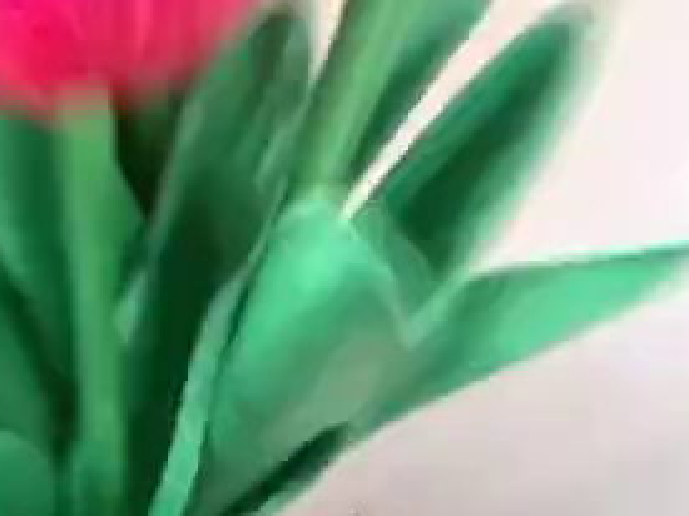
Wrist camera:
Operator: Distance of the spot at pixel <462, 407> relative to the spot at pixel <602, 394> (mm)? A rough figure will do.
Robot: 68
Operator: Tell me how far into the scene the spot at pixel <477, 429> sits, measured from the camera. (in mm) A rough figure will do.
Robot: 481
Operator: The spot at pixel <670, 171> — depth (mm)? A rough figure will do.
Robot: 563
